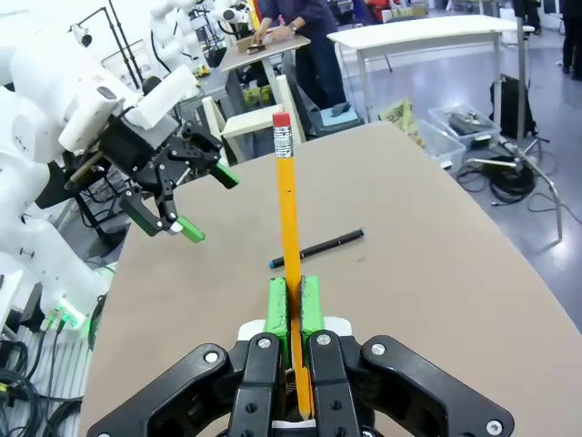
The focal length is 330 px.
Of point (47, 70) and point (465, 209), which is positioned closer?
point (47, 70)

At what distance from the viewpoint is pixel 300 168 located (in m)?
0.59

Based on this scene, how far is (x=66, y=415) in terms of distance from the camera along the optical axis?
1.481 feet

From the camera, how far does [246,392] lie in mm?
79

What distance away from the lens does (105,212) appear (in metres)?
2.60

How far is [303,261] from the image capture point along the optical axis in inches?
16.69

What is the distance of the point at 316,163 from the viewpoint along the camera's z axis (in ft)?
1.95

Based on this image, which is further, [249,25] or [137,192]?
[249,25]

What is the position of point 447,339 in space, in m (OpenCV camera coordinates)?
(0.155, 0.113, 0.290)

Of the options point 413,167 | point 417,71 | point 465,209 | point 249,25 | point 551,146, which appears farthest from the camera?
point 417,71

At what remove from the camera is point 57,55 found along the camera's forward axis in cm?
27.4

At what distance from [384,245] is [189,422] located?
0.36 meters

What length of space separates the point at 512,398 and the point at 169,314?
41.1cm

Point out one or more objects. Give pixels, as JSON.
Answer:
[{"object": "orange pen", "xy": [288, 196]}]

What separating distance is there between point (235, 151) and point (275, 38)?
0.99 metres

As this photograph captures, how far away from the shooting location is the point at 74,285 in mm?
603

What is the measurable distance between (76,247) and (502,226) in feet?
9.70

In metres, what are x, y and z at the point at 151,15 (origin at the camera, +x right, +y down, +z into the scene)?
(-0.902, -1.350, 1.682)
